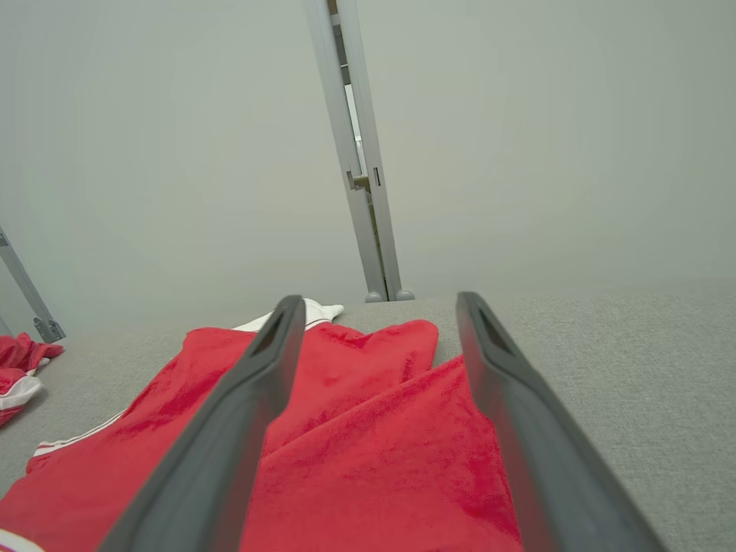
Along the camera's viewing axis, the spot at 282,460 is 10 inches out.
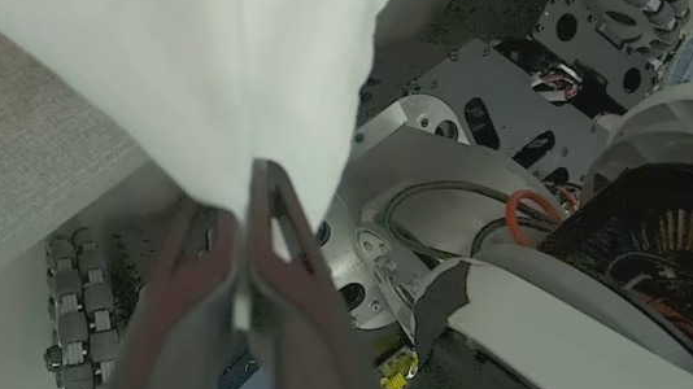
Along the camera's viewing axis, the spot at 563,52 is 23 inches out.
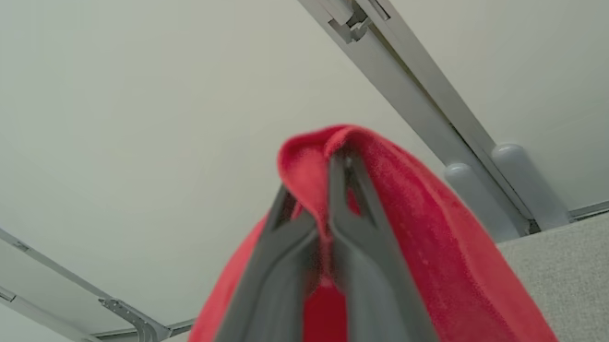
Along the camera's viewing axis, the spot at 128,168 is 31 inches out.
